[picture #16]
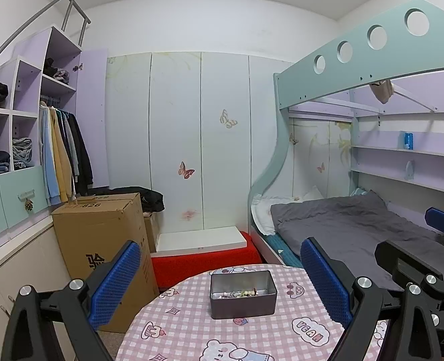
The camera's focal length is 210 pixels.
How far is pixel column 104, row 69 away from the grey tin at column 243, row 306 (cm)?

172.8 centimetres

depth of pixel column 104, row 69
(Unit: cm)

125.6 centimetres

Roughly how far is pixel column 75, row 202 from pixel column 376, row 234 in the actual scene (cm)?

181.8 centimetres

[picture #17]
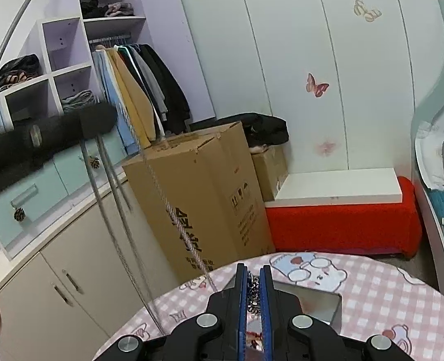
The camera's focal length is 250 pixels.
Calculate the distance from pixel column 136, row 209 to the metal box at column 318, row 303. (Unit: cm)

101.1 centimetres

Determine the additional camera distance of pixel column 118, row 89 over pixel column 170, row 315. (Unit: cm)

74.1 centimetres

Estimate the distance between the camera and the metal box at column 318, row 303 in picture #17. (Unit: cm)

23.4 centimetres

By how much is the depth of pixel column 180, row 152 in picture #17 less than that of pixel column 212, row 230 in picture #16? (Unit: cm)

80.1 centimetres

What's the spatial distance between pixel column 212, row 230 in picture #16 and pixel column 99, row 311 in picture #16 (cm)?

162.7 centimetres

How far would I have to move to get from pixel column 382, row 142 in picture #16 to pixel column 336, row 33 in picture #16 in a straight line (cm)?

133.8 centimetres

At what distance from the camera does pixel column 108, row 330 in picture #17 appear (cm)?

89.1 centimetres

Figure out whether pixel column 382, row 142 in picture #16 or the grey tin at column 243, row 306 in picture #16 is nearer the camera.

the grey tin at column 243, row 306 in picture #16

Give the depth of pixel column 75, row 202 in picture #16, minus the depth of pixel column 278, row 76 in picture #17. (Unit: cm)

-32.0 centimetres

